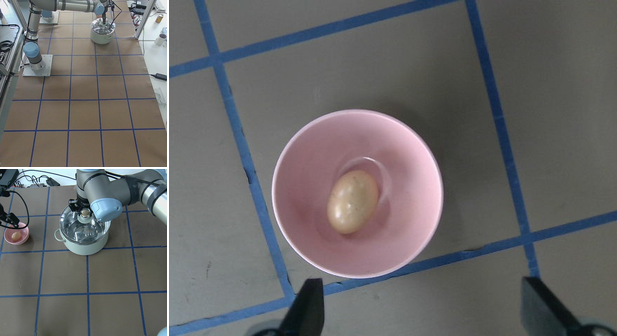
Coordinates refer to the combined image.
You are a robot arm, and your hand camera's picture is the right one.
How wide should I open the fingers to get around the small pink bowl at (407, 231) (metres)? 0.134 metres
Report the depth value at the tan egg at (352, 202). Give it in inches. 10.9 inches
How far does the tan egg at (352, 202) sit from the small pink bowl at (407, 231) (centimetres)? 5.4 centimetres
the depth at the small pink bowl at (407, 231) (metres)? 0.284 metres
